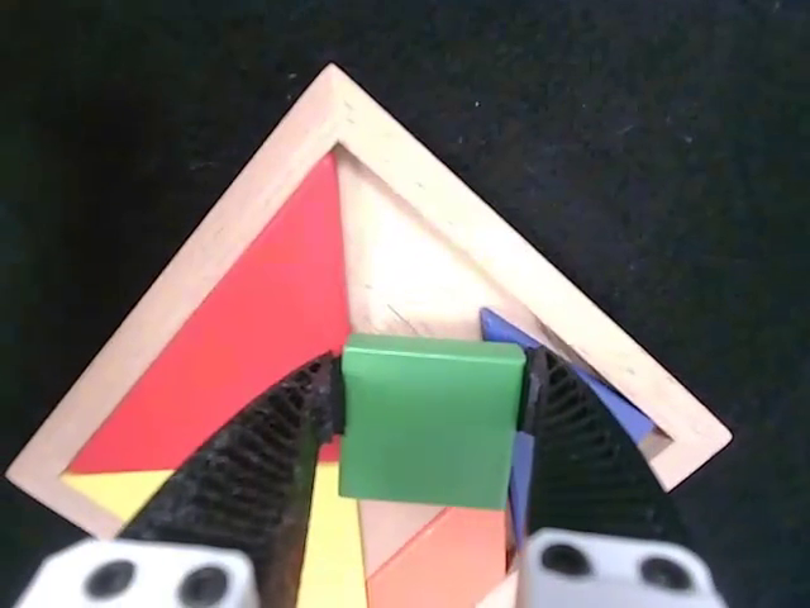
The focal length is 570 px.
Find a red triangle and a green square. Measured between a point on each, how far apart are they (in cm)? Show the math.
Red triangle: at (239, 342), depth ≈ 12.5 cm
Green square: at (433, 421), depth ≈ 12.0 cm
Difference across the image ≈ 4.5 cm
Depth difference = 12.5 - 12.0 = 0.5 cm
Total distance = sqrt(difference across the image^2 + depth difference^2) = sqrt(4.5^2 + 0.5^2) = 4.5 cm
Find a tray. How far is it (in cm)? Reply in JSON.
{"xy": [506, 260], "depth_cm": 12.4}
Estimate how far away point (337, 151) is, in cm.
11.6
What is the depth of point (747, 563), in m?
0.155
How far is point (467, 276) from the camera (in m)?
0.126
